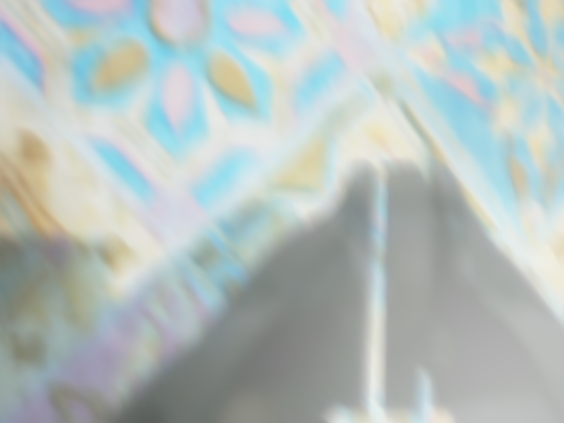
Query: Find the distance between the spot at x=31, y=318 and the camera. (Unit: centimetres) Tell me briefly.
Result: It's 16.6 centimetres away.
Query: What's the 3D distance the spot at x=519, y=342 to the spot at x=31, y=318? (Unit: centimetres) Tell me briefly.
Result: Looks like 13.6 centimetres.
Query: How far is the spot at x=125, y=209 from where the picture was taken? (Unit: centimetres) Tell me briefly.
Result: The spot at x=125, y=209 sits about 16.9 centimetres away.
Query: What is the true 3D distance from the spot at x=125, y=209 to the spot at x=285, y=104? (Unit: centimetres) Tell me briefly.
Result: Best guess: 5.4 centimetres.
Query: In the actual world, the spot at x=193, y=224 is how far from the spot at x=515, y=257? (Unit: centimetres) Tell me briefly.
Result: About 11.4 centimetres apart.
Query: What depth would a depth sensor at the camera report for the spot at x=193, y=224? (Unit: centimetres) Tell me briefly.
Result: 17.3 centimetres from the camera.
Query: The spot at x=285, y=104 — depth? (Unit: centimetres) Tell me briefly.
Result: The spot at x=285, y=104 sits about 17.6 centimetres away.
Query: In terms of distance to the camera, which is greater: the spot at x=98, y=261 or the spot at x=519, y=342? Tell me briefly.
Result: the spot at x=98, y=261
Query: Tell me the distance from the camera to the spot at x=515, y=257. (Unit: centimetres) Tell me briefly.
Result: 20.0 centimetres.
